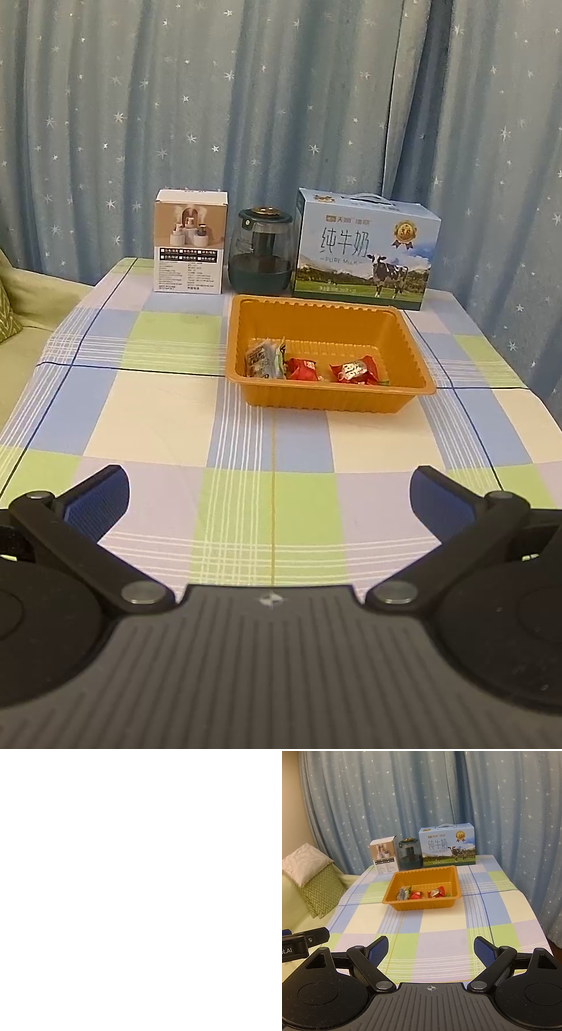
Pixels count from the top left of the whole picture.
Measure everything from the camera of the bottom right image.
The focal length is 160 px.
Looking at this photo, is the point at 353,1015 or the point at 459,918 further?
the point at 459,918

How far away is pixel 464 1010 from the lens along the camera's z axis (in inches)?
1.59

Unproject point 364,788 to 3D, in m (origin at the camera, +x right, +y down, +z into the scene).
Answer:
(-0.456, -0.800, 1.012)

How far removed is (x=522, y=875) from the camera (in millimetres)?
932

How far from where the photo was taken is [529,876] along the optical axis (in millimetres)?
898

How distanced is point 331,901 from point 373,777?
3.612ft

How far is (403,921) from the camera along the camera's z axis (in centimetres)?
55.5

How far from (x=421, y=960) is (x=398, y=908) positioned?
0.235 m

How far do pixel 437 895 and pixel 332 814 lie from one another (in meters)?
1.415

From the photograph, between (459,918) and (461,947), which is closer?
(461,947)

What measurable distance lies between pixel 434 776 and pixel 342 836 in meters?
1.030

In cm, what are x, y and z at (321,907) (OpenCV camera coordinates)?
(-89.9, 13.3, 123.7)

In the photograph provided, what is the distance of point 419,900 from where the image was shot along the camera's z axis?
53.4 centimetres

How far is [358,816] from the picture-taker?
1155 mm

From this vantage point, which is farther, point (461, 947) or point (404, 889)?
point (404, 889)

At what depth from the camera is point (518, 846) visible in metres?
0.860

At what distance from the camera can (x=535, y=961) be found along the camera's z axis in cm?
6.2
